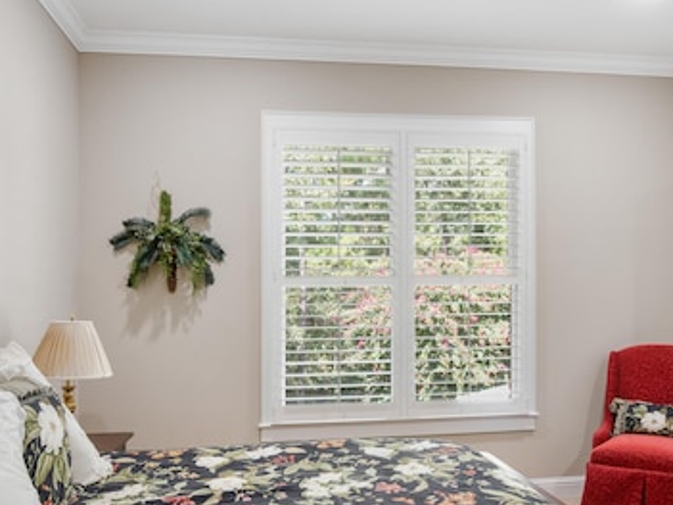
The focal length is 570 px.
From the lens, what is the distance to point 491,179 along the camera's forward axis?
370 centimetres

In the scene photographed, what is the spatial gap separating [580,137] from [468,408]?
1.91 m

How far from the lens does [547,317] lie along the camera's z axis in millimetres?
3636

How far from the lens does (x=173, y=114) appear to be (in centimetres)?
357

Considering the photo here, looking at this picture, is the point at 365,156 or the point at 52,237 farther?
the point at 365,156

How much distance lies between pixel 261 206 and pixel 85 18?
4.56ft

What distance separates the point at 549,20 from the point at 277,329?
2378mm

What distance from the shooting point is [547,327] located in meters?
3.63

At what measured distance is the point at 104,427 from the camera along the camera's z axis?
3373 mm

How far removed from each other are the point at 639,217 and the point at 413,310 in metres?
1.66

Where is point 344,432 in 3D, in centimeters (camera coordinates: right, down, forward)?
(5, 112, 346)

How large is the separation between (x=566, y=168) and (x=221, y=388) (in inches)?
103

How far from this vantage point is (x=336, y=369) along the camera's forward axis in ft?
11.5

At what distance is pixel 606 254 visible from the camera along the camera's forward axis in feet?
12.2

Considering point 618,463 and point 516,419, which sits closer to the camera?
point 618,463

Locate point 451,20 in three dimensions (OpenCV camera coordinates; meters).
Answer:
(0.66, -1.30, 3.34)

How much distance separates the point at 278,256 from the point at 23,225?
1359mm

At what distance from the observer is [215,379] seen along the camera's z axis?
3.45 metres

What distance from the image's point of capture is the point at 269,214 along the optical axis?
11.7ft

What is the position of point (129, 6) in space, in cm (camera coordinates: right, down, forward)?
(-110, -129, 325)
